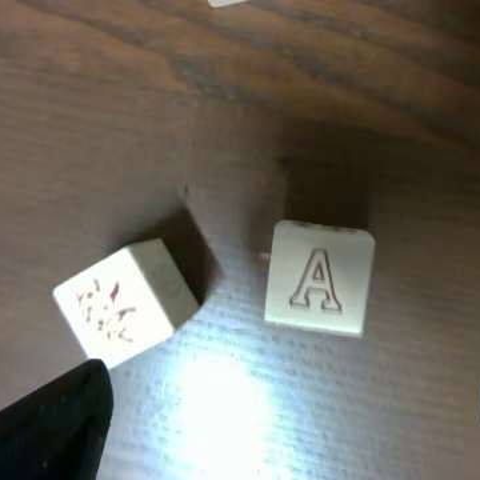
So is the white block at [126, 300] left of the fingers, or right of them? Left, no doubt.
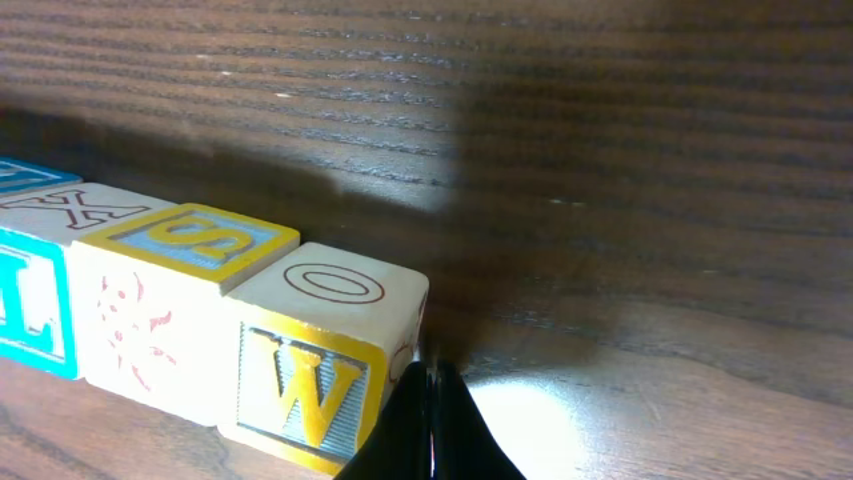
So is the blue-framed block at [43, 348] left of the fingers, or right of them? Left, no doubt.
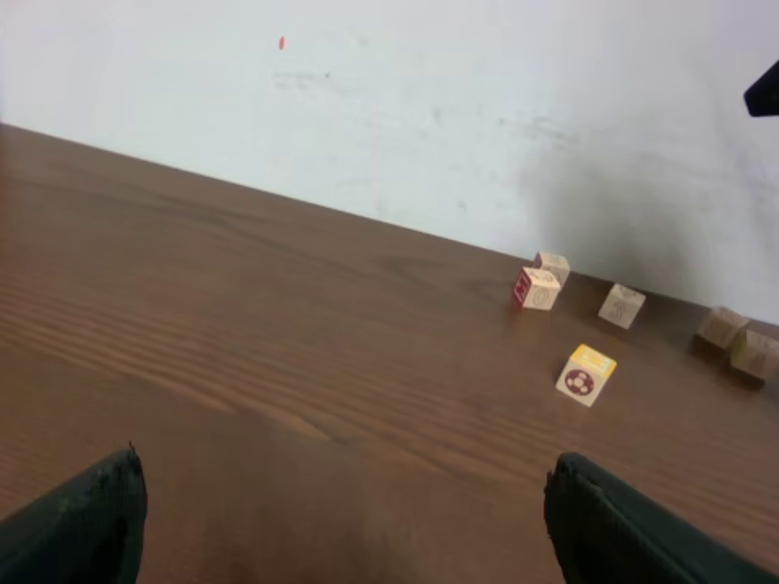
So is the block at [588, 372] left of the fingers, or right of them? Right, no doubt.
